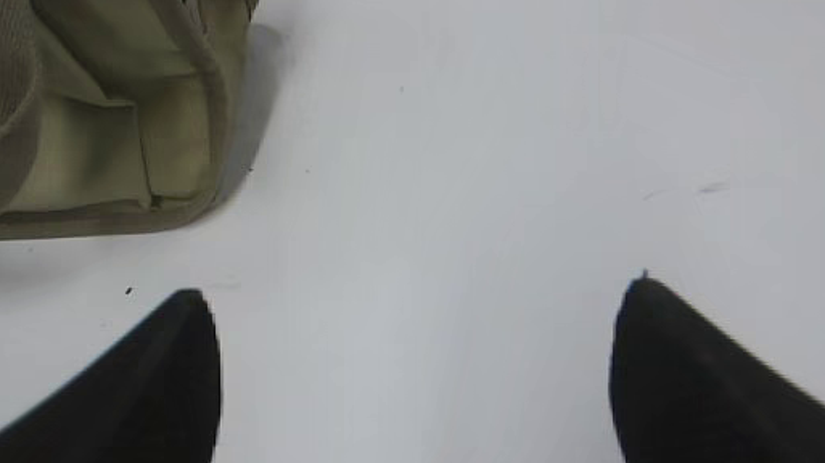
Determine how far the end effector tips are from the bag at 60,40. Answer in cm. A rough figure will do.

~27 centimetres

